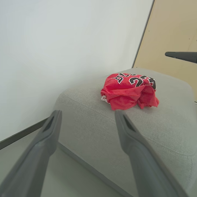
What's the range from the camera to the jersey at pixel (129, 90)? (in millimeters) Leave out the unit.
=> 425
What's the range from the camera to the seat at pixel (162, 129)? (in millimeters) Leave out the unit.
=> 406
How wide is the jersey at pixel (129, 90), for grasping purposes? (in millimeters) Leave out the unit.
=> 119
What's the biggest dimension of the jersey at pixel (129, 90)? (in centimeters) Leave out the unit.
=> 18.2
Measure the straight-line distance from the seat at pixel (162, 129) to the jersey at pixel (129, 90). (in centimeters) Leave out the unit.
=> 15.3
